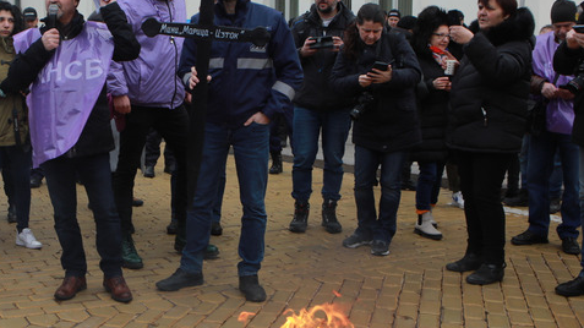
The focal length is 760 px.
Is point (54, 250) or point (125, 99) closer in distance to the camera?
point (125, 99)

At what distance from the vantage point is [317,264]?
560 centimetres

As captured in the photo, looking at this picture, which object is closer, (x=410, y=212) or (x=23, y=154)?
(x=23, y=154)

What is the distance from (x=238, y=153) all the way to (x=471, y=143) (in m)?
1.58

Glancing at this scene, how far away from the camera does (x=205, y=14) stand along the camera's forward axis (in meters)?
4.34

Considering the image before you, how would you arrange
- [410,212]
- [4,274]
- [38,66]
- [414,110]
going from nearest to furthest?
1. [38,66]
2. [4,274]
3. [414,110]
4. [410,212]

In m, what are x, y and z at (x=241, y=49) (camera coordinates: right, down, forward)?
(-0.31, -0.71, 4.71)

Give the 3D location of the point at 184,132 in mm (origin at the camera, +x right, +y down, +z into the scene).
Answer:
(-777, -224, 5481)

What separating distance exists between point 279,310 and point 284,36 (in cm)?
166

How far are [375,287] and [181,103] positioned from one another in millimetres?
1803

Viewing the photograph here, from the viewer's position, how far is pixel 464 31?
195 inches

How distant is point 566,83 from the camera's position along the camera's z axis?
20.7 ft

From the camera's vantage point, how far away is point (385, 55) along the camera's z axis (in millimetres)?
6034

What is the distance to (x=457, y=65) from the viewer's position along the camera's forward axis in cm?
649

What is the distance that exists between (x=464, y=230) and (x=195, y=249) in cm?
287

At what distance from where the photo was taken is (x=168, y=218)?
7.05m

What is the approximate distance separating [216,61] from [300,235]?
223cm

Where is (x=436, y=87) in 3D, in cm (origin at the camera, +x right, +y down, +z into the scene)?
(121, -66, 670)

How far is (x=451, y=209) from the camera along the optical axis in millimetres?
7825

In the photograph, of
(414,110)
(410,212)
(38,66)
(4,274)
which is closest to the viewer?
(38,66)

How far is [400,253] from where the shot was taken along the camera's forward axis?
19.7 feet

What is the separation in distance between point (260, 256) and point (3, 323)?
1.56 metres

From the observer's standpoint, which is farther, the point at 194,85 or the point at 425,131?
the point at 425,131
